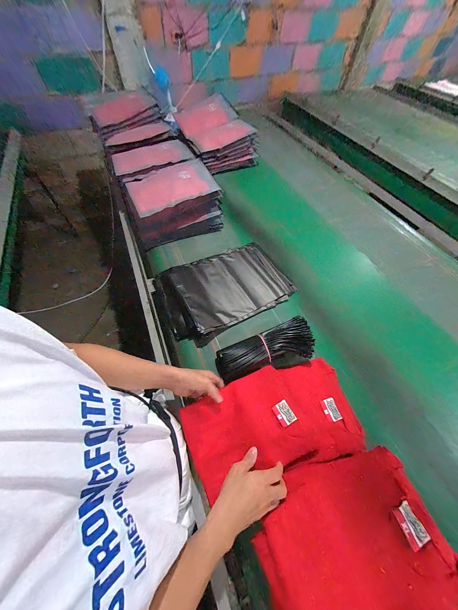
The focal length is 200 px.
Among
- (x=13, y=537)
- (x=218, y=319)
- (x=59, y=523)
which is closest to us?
(x=13, y=537)

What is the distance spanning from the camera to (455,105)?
888 mm

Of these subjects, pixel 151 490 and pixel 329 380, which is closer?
pixel 151 490

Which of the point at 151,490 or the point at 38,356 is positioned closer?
the point at 38,356

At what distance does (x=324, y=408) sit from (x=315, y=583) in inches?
11.89

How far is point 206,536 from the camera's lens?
0.319 meters

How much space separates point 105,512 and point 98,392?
129mm

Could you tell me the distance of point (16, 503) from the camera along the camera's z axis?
0.155m

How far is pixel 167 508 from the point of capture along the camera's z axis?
307mm

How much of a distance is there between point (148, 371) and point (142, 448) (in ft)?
0.509

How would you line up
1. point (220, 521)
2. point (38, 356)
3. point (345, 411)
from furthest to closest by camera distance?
point (345, 411) > point (220, 521) > point (38, 356)

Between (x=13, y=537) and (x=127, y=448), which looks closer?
(x=13, y=537)

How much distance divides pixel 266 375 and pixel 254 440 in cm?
15.4

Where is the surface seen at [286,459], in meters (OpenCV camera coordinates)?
(0.131, 0.349, 0.457)

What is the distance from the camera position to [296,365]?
56.6 cm

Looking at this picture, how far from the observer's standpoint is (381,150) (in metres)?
1.073

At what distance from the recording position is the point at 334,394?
531mm

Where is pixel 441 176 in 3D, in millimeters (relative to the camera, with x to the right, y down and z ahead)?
(1409, -851, 1341)

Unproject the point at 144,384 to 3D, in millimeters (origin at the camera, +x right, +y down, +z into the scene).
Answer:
(-186, 176, 445)

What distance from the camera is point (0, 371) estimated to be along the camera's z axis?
188 mm

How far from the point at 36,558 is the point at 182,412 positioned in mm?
338

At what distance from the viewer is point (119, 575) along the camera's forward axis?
7.89 inches

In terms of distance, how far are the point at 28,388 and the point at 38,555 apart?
0.425ft
